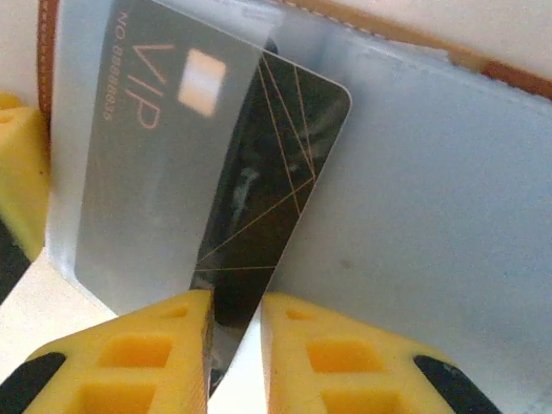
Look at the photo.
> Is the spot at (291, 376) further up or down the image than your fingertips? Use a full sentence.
In the image, the spot at (291, 376) appears further down.
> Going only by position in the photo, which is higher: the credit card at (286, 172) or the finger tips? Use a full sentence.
The credit card at (286, 172) is higher in the photo.
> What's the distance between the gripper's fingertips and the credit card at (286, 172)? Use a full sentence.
From the fingertips, the distance to the credit card at (286, 172) comes to 3.5cm.
